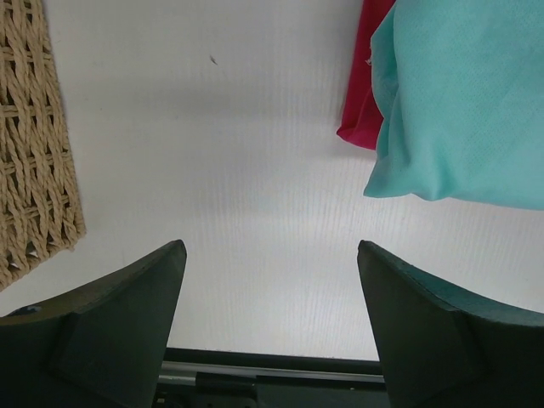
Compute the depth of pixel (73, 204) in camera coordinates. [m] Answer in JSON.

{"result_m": 0.271}

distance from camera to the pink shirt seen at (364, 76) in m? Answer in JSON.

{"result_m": 0.230}

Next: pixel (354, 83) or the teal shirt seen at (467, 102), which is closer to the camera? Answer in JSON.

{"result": "teal shirt seen at (467, 102)"}

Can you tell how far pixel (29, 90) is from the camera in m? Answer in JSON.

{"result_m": 0.224}

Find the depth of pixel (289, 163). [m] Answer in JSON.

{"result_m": 0.264}

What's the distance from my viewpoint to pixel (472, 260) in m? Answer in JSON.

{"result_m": 0.287}

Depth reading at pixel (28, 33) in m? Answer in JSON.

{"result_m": 0.221}

